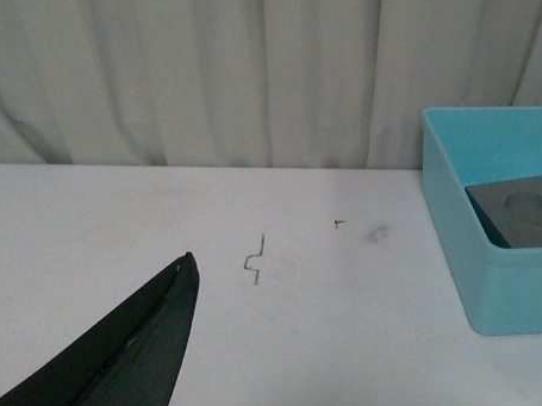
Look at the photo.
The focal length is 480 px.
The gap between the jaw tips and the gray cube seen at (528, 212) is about 35.9 centimetres.
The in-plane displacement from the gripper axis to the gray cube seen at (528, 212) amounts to 16.0 centimetres right and 18.2 centimetres down.
